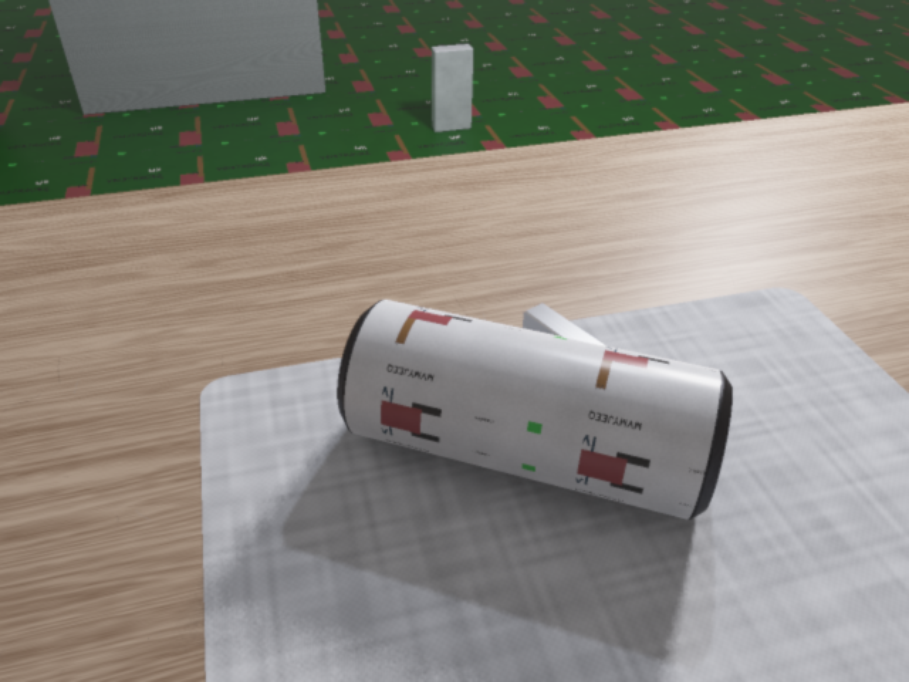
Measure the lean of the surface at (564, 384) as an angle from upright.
roughly 64 degrees
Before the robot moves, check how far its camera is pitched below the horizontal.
roughly 39 degrees
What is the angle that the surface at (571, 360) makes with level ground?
roughly 4 degrees
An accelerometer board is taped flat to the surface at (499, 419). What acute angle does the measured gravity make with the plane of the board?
roughly 27 degrees
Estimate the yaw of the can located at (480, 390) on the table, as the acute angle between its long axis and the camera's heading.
roughly 72 degrees
